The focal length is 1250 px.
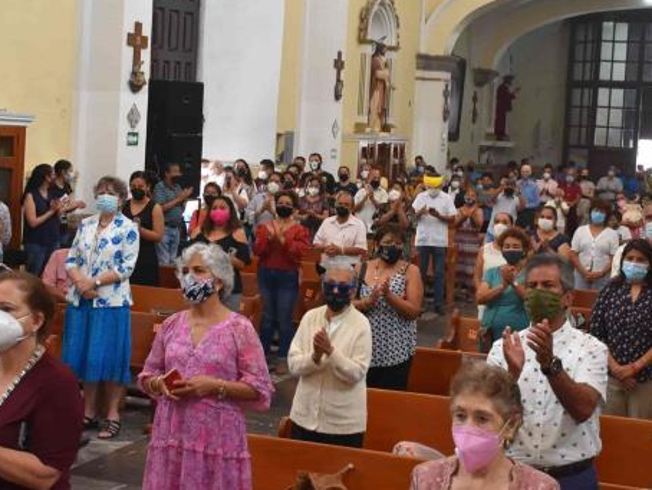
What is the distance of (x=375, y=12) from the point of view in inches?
811

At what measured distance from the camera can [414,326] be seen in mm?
7108

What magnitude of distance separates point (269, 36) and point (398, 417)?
1241 centimetres

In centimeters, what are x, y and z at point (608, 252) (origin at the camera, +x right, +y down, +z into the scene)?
(230, 6, 1011)

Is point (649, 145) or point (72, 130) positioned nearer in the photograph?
point (72, 130)

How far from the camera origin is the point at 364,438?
6.18 metres

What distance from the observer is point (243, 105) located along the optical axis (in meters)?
18.2

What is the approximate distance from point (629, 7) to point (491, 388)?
24.0 m

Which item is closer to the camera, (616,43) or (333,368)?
(333,368)

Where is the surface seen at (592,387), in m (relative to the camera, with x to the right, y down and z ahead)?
(0.90, 0.48, 4.23)

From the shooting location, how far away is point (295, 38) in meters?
18.5

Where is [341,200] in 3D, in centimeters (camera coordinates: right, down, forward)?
(13, -39, 1081)

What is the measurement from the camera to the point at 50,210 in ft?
35.3

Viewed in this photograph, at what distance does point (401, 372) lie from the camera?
22.9 ft

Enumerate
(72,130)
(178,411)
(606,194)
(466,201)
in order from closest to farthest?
(178,411), (72,130), (466,201), (606,194)

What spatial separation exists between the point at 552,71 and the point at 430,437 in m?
24.8

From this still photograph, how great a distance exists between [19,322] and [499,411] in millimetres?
1367

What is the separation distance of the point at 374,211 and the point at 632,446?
30.8 feet

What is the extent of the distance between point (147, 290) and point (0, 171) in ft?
9.41

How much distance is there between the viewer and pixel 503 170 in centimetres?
2755

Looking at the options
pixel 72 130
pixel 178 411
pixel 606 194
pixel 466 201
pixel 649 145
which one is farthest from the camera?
pixel 649 145

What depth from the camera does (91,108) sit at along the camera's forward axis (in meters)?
13.0

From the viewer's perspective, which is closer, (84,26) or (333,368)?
(333,368)
